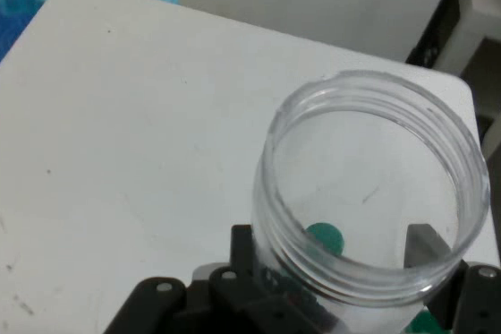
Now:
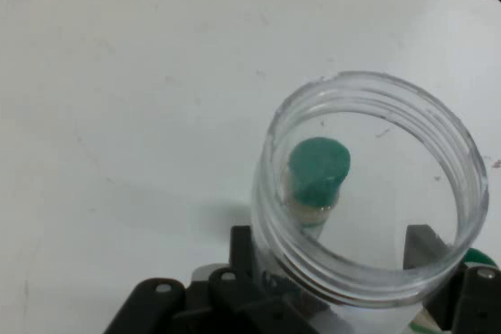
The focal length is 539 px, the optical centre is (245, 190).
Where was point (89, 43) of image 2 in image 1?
[133, 117]
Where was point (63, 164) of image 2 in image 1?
[116, 222]
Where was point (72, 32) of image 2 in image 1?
[119, 106]
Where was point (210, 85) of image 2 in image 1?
[231, 157]
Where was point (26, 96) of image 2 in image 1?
[85, 162]
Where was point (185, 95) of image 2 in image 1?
[211, 165]
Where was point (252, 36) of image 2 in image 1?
[264, 114]
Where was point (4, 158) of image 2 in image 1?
[70, 215]
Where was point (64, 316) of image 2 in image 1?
out of view
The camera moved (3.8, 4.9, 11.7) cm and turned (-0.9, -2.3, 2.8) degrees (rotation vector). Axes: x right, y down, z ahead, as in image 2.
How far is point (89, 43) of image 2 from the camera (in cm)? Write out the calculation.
Same point in image 1: (133, 117)
Lens distortion: small
Corrected for the turn = (133, 117) rotated by (0.9, 2.3, -2.8) degrees = (152, 114)
Parallax in y = 114 - 43 = 71 px
Pixels from centre = 114 - 190 = -76 px
Depth = (focal length × move down - pixels from centre × move ahead) / parallax = (539 × 4.9 - (-76) × 11.7) / 71 = (2641.1 - (-889.2)) / 71 = 3530.3 / 71 = 49.7 cm
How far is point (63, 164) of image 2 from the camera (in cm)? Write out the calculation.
Same point in image 1: (116, 222)
Lens distortion: small
Corrected for the turn = (116, 222) rotated by (0.9, 2.3, -2.8) degrees = (140, 219)
Parallax in x = 140 - 63 = 77 px
Pixels from centre = 140 - 245 = -105 px
Depth = (focal length × move right - pixels from centre × move ahead) / parallax = (539 × 3.8 - (-105) × 11.7) / 77 = (2048.2 - (-1228.5)) / 77 = 3276.7 / 77 = 42.6 cm
